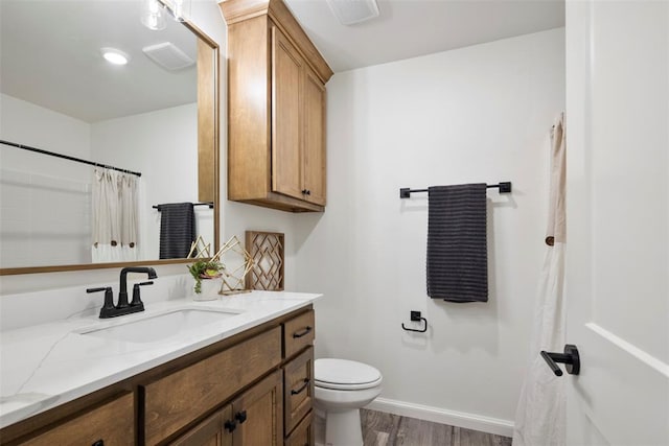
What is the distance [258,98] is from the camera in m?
1.79

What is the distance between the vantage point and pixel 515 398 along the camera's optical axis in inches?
80.0

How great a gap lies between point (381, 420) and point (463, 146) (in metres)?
1.87

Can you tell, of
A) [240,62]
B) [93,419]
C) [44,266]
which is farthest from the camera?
[240,62]

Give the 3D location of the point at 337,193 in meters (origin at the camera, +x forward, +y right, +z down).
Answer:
(2.52, 0.02, -0.22)

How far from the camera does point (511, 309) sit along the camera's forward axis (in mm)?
2057

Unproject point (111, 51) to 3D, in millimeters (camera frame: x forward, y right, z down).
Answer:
(1320, -882, -677)

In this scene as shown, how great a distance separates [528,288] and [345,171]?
4.68 feet

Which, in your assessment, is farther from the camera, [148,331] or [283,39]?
[283,39]

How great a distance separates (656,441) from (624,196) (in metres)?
0.36

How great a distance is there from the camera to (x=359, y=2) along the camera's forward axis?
5.75ft

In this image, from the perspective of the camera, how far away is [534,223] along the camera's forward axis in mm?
2027

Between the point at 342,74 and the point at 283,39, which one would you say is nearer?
the point at 283,39

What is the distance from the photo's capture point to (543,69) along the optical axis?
204cm

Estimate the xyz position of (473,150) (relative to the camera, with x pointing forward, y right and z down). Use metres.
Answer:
(2.17, 0.90, -0.47)

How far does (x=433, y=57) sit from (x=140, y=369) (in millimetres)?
2403

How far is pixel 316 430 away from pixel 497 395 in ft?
3.76

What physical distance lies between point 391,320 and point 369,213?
76cm

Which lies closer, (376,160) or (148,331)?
(148,331)

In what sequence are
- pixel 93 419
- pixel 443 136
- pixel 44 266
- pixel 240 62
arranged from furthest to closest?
pixel 443 136, pixel 240 62, pixel 44 266, pixel 93 419

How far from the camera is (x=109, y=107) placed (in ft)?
4.27

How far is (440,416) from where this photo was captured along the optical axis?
85.0 inches

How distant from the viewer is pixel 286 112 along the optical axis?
1940 mm
